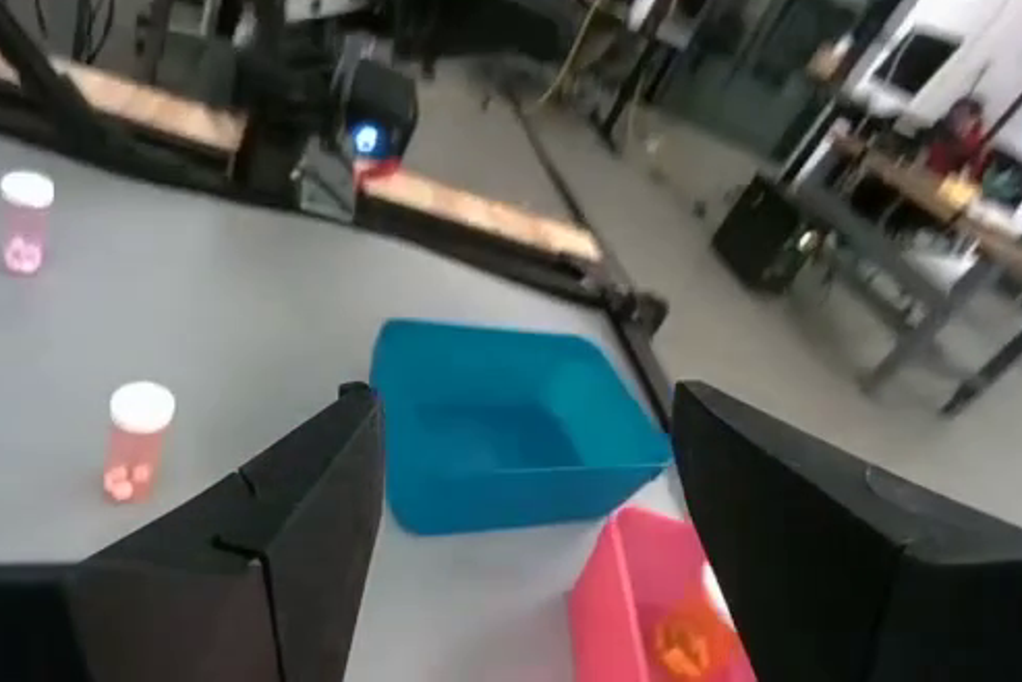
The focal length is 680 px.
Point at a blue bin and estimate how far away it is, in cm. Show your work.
Position in the image: (529, 444)
Opposite edges: (512, 332), (531, 526)
Apparent size = sqrt((531 - 512)^2 + (526 - 332)^2) = 195 px
Real size ≈ 13.2 cm
Distance from the camera = focal length * real size / apparent size = 680 * 13.2 / 195 = 46.0 cm
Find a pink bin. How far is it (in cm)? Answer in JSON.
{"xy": [616, 610], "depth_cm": 34.2}
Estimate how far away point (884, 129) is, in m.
3.30
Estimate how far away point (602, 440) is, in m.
0.50
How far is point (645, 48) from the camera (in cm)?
396.9
